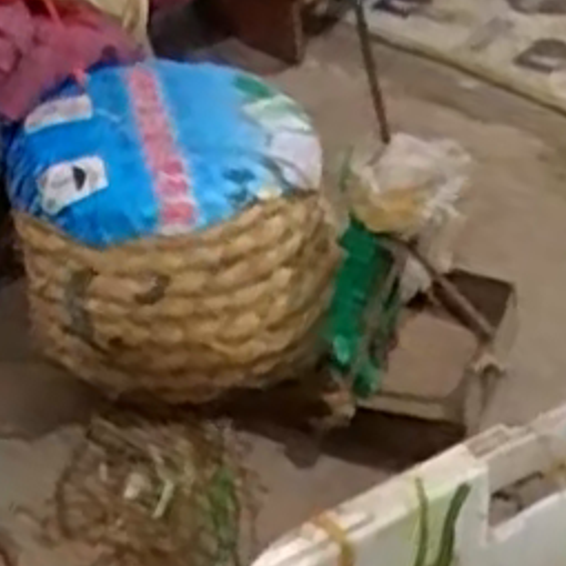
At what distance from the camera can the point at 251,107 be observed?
4.214ft

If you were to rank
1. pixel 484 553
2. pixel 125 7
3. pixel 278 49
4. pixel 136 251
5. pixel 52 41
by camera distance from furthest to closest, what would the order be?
pixel 278 49 → pixel 125 7 → pixel 52 41 → pixel 136 251 → pixel 484 553

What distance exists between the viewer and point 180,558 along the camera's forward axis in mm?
1127

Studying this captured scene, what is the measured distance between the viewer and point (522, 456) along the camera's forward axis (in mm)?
738

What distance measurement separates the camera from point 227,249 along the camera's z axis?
1185 mm

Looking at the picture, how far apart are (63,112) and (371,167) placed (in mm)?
319

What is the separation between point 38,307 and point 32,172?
0.466 feet

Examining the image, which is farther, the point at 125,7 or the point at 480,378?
the point at 125,7

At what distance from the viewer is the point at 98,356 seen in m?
1.249

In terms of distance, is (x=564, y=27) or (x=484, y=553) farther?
(x=564, y=27)

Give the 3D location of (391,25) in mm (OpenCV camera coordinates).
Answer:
(171, -405, 2048)

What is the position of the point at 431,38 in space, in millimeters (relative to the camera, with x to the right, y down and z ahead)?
(229, -377, 2016)

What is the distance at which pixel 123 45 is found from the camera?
1452mm

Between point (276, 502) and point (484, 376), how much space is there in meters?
0.242

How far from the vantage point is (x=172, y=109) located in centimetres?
125.8

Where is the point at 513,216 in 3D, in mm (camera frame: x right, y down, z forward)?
(300, -88, 1726)

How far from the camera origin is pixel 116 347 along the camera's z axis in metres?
1.240

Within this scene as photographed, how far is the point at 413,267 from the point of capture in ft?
4.111

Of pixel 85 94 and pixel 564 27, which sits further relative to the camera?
pixel 564 27

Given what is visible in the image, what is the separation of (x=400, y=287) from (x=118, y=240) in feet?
0.918

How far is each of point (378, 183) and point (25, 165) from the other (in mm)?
338

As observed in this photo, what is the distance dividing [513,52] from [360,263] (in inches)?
34.75

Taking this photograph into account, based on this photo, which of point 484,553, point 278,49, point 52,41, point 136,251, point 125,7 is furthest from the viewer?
point 278,49
